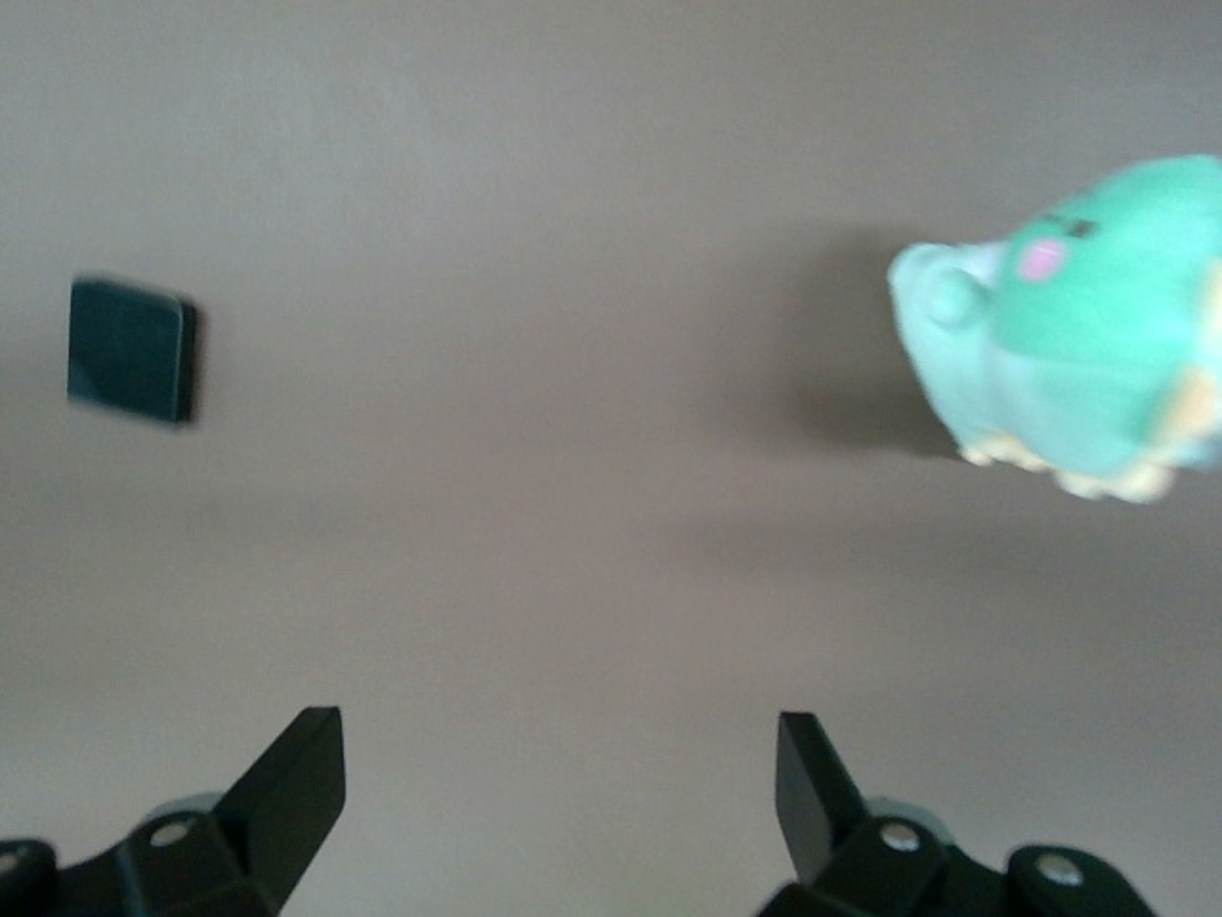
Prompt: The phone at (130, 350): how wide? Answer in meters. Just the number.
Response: 0.076

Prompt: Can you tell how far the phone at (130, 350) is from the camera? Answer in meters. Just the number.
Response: 0.454

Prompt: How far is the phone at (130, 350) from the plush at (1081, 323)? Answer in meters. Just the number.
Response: 0.511

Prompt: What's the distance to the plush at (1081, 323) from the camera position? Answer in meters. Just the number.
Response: 0.286

